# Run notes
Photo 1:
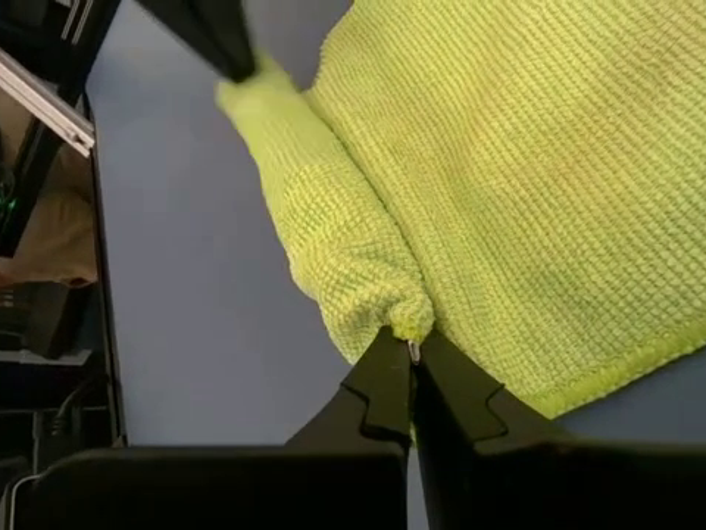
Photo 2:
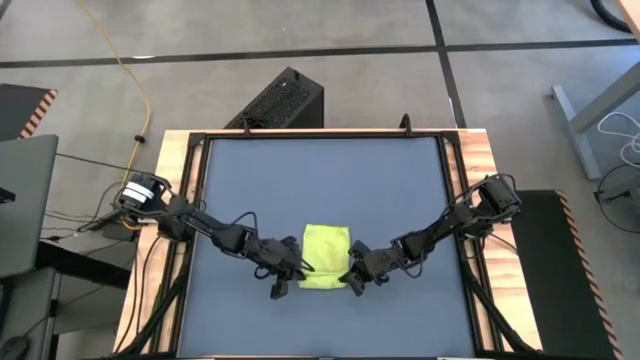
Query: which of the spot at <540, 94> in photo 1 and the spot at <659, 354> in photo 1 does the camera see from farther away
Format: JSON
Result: {"value": "spot at <540, 94> in photo 1"}
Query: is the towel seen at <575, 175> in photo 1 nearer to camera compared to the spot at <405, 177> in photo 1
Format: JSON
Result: {"value": true}
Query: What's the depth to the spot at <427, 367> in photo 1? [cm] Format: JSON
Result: {"value_cm": 8.3}
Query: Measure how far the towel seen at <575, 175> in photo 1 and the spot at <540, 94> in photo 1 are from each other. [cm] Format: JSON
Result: {"value_cm": 2.4}
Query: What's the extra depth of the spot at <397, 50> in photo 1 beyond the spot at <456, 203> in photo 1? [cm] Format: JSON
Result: {"value_cm": 2.3}
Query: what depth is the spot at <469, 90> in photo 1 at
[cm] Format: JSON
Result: {"value_cm": 13.9}
